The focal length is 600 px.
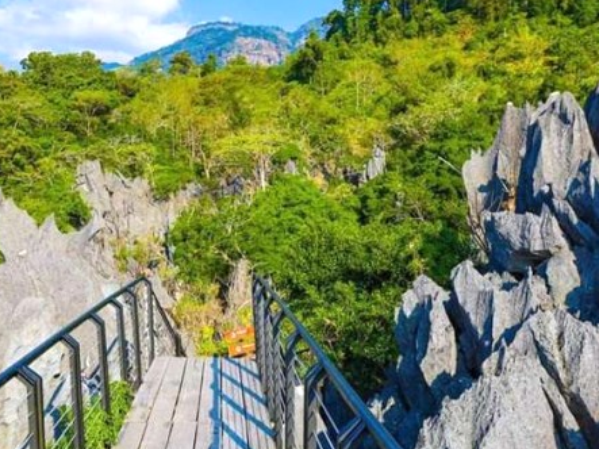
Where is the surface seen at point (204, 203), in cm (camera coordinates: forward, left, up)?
(2968, 478, 106)

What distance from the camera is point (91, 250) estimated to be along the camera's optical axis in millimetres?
16108

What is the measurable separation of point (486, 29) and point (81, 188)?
40745 millimetres

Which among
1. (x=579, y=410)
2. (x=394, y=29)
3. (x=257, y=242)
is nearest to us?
(x=579, y=410)

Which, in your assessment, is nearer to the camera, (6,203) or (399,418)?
(399,418)

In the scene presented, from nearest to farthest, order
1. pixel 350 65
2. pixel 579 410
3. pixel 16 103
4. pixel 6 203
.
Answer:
pixel 579 410, pixel 6 203, pixel 16 103, pixel 350 65

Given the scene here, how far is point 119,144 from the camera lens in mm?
35750

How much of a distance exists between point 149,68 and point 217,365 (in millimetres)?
58319

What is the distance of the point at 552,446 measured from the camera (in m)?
4.99

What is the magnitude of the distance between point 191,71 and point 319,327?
51.3 meters

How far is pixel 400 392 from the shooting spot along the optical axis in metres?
8.47

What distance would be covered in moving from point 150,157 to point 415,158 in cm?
1546

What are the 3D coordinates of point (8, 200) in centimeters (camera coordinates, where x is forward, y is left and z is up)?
(1232, 621, 51)

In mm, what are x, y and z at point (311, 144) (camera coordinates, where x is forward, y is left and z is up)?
(34659, -650, 4678)

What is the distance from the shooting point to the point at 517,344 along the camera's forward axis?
5801 mm

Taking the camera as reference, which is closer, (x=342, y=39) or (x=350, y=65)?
(x=350, y=65)

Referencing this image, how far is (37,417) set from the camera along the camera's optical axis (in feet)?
7.87

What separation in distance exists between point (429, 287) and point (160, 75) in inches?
2099

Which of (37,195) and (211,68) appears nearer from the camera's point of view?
(37,195)

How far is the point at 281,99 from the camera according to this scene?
45099 millimetres

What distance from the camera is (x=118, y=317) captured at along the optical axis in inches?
175

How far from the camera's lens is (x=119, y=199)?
981 inches

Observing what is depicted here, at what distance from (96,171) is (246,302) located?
1064cm
